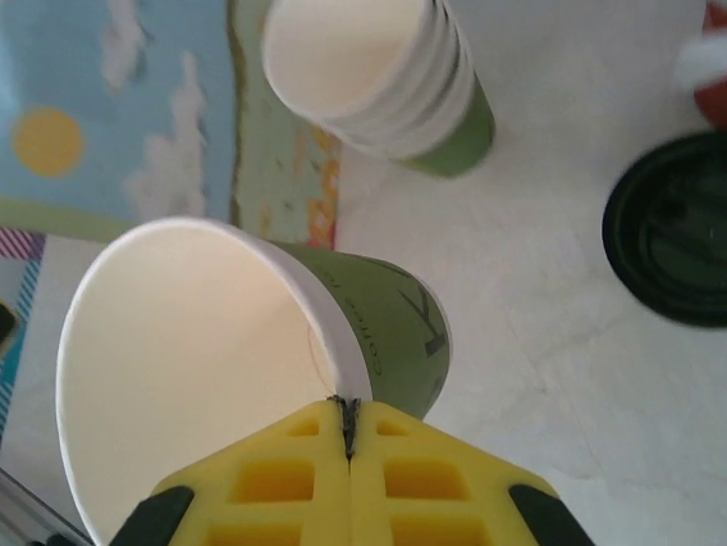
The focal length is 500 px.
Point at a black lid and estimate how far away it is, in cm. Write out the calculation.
Location: (681, 210)
Edge pixels: (679, 140), (679, 321)
Size in the image = 321 - 140 = 181 px
Real size ~ 9.1 cm
Distance = focal length * real size / size in the image = 500 * 9.1 / 181 = 25.1 cm
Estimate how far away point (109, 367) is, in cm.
13.5
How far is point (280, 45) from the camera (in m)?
0.256
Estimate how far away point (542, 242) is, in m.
0.338
